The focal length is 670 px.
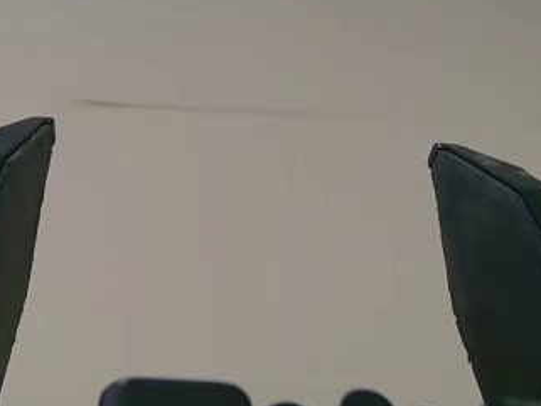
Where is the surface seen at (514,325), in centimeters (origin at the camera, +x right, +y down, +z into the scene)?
(3.3, 1.6, 9.6)

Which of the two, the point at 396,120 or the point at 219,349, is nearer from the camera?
the point at 219,349

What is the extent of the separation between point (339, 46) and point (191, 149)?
0.189 meters

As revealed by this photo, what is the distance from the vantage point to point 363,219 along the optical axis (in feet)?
1.105

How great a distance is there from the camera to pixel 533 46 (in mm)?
525

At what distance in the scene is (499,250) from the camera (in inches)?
3.95

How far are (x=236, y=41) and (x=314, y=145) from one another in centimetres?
17.2

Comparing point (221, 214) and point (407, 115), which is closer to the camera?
point (221, 214)

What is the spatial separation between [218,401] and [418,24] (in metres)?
0.540

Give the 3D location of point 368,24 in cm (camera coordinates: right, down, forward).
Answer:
(8.2, -15.1, 55.9)

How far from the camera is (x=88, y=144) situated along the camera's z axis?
0.390m

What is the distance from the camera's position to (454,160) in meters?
0.114

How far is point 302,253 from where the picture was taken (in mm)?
314

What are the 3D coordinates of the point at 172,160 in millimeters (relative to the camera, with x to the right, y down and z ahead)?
(-56, -24, 377)

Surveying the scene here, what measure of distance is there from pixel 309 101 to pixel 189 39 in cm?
14.1

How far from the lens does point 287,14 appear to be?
22.92 inches

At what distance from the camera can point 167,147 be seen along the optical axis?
1.279 ft

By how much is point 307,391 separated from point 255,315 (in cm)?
4.2

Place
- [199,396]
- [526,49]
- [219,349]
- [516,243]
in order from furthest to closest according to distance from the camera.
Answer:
1. [526,49]
2. [219,349]
3. [516,243]
4. [199,396]

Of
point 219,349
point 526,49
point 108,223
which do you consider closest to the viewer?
point 219,349

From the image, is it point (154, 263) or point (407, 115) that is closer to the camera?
point (154, 263)

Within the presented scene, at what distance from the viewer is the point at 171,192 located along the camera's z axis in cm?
35.0
